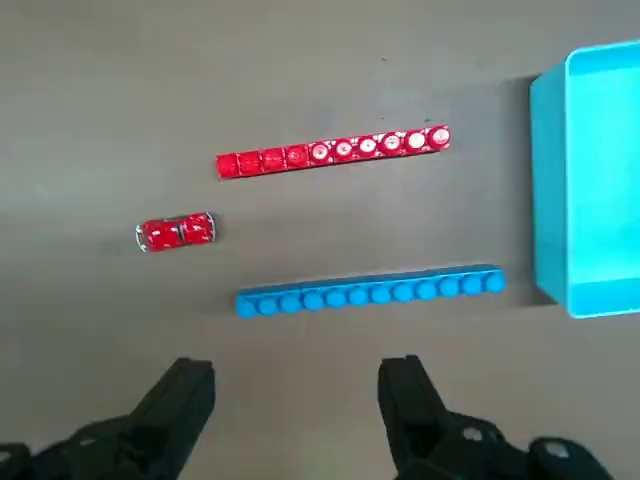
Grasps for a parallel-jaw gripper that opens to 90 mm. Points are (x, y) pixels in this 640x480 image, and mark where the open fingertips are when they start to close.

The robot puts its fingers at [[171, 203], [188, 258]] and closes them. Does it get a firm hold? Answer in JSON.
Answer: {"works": true}

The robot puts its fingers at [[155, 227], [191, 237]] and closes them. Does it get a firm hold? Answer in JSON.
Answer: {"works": false, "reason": "too_narrow"}

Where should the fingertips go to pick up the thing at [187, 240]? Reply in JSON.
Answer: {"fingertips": [[171, 211], [180, 251]]}

